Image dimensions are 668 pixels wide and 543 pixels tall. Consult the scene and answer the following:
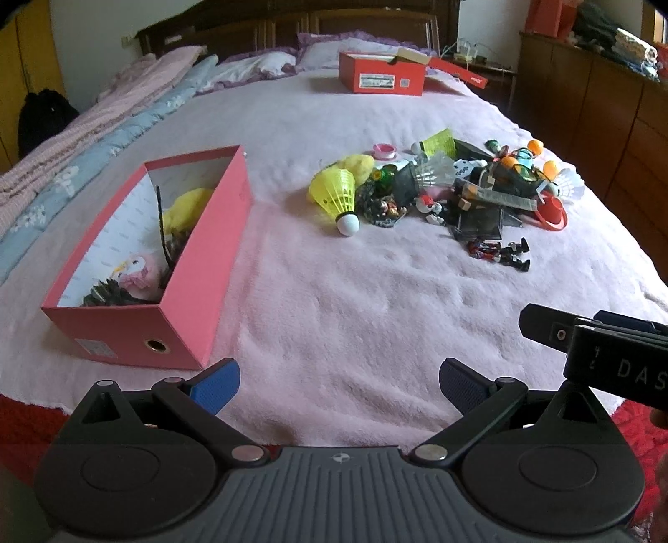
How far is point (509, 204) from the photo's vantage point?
358 mm

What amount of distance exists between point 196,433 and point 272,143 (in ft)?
2.157

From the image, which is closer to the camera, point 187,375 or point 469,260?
point 187,375

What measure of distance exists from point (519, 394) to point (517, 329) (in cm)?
23.4

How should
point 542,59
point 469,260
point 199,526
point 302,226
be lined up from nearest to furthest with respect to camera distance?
point 199,526
point 469,260
point 302,226
point 542,59

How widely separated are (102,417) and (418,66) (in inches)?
44.32

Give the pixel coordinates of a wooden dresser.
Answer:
[593,109]

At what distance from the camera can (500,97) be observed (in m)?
1.447

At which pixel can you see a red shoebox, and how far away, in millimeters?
(381, 77), 850 millimeters

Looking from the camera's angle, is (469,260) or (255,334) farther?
(469,260)

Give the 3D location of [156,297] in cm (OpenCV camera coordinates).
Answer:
(-19.3, 1.3, 28.5)

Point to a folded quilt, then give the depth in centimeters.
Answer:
(96, 163), 69.8 centimeters

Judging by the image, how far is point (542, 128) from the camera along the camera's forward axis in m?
1.402

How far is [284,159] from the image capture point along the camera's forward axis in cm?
55.1

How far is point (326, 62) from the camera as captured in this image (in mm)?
1324

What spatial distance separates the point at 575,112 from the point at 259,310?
1.774 meters

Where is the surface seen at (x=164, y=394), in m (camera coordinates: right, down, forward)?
(-0.054, 0.034, 0.080)

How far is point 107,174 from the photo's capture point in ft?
2.184

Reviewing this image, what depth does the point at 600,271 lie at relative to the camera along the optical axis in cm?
32.3

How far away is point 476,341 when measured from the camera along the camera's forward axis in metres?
0.274
